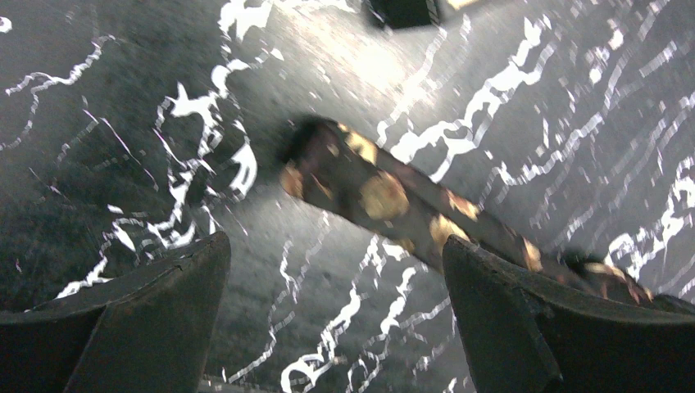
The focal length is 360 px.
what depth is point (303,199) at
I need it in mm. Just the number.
174
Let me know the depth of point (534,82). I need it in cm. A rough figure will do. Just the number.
21
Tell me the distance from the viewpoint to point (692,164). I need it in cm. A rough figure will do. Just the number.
27
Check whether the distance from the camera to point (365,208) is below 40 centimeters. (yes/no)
Yes
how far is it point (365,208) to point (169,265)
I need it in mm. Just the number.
102
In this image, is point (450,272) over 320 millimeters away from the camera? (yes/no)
No
